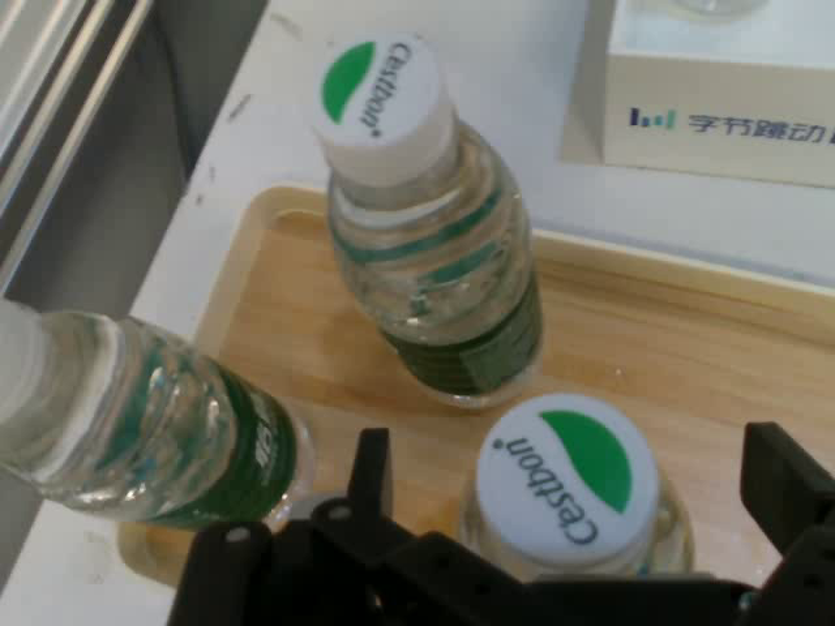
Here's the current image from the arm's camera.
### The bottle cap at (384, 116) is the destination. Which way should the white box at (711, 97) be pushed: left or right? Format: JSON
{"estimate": "left"}

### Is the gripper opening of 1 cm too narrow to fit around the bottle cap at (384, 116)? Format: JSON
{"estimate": true}

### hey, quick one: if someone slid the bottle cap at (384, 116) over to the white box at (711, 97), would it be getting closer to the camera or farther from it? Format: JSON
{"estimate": "farther"}

